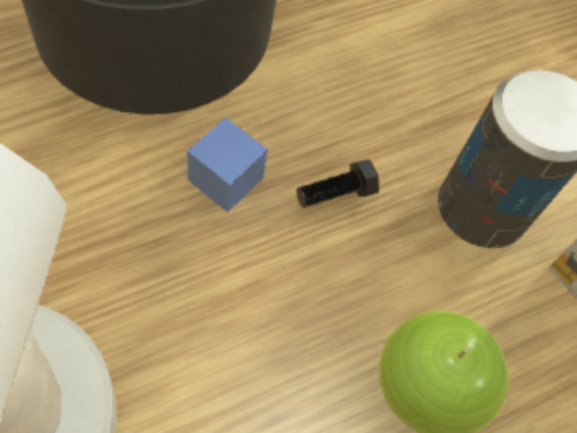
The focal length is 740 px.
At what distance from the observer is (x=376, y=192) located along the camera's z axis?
0.525 meters

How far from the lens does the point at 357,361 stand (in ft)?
1.574

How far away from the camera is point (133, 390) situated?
0.454 m

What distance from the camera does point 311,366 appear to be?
0.475 m

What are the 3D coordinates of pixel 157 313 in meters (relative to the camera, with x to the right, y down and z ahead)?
(-0.085, 0.063, 0.479)

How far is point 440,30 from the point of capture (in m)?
0.624

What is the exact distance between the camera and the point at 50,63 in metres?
0.544

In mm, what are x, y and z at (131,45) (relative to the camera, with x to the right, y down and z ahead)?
(-104, -113, 479)

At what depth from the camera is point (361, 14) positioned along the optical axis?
0.623m

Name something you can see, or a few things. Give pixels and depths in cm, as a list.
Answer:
- block (225, 164): 49.2 cm

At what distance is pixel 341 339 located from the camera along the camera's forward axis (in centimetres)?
48.5
